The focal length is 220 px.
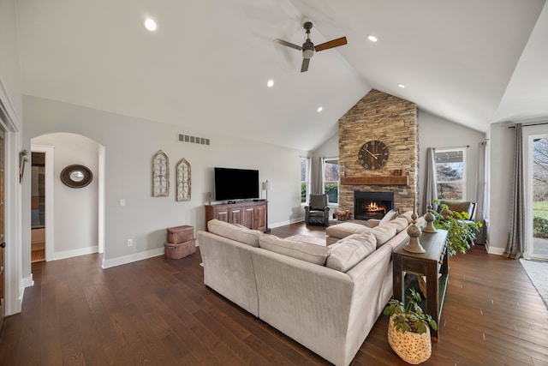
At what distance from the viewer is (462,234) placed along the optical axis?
2.81 m

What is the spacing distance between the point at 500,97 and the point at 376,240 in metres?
2.62

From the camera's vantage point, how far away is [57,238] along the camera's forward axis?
4082 millimetres

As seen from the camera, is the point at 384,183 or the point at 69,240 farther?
the point at 384,183

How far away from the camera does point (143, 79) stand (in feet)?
11.3

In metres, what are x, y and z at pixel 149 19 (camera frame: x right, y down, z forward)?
(-1.57, -2.06, 2.77)

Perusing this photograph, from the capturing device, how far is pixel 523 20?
62.4 inches

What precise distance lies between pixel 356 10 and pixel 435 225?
9.67 feet

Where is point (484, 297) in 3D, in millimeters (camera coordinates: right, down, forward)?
(2563, 1389, 2684)

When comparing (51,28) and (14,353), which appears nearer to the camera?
(14,353)

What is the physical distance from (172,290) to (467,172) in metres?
6.93

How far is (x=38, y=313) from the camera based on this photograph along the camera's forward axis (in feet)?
7.86

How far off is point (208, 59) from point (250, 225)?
376 centimetres

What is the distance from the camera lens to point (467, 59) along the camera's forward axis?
7.89 feet

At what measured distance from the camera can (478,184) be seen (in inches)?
207

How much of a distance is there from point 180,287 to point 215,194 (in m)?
2.44

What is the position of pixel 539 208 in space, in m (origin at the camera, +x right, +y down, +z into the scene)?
(4.76, 0.46, 3.95)

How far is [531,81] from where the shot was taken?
2326mm

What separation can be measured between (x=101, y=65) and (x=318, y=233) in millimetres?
5551

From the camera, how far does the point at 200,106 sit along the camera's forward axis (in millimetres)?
4367

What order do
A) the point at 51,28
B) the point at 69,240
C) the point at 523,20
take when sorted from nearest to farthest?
the point at 523,20
the point at 51,28
the point at 69,240

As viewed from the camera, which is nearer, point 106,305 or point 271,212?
point 106,305

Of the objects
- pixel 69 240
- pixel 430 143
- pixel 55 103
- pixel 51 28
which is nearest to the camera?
pixel 51 28
